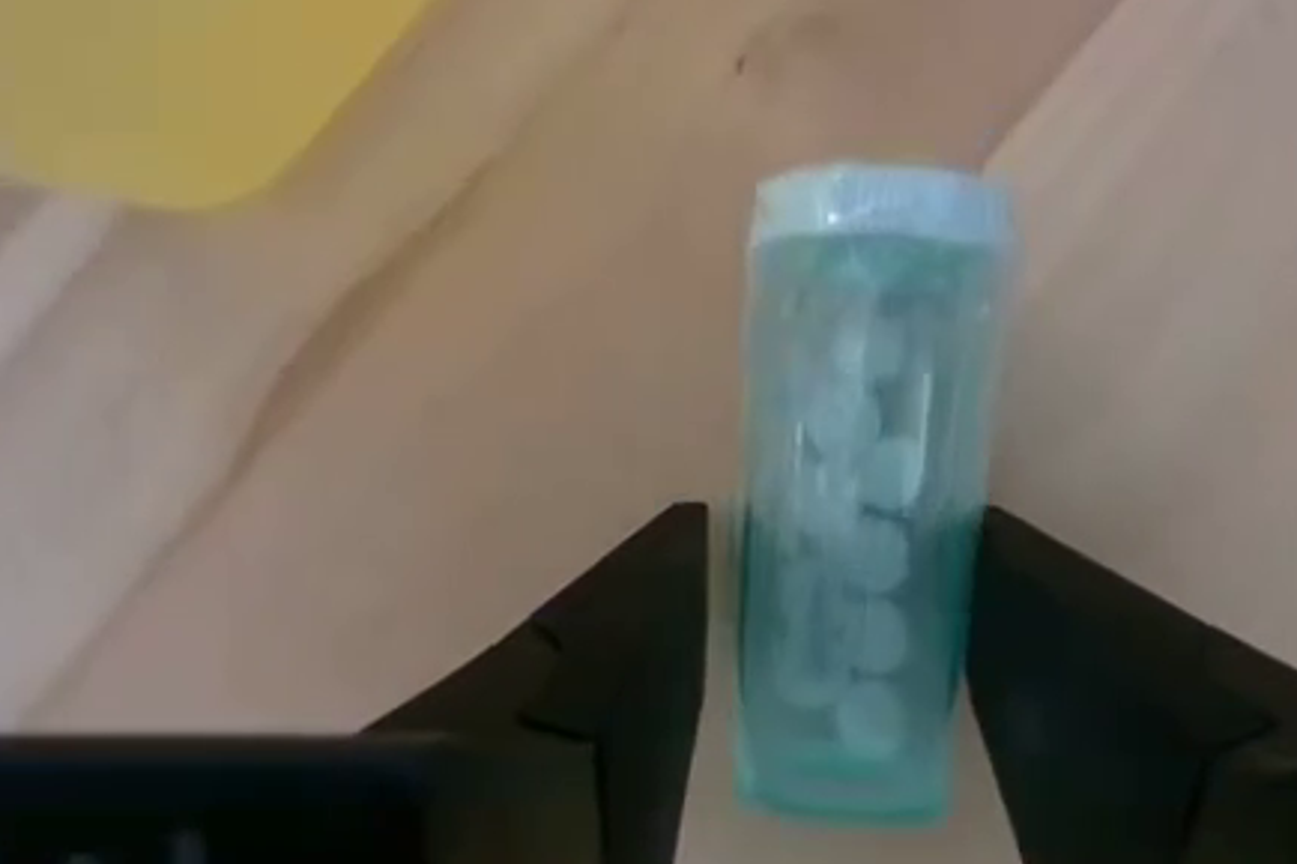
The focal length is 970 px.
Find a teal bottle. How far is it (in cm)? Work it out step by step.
Pixel: (865, 566)
Edge pixels: (817, 813), (889, 165)
Apparent size = sqrt((889 - 817)^2 + (813 - 165)^2) = 652 px
True size ≈ 6.8 cm
Depth = focal length * true size / apparent size = 970 * 6.8 / 652 = 10.1 cm
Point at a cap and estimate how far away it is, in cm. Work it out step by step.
Pixel: (883, 204)
Edge pixels: (754, 209), (1008, 206)
Apparent size = sqrt((1008 - 754)^2 + (209 - 206)^2) = 254 px
True size ≈ 2.7 cm
Depth = focal length * true size / apparent size = 970 * 2.7 / 254 = 10.3 cm
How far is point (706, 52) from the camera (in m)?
0.119
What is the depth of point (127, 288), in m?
0.124
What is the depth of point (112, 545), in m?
0.120
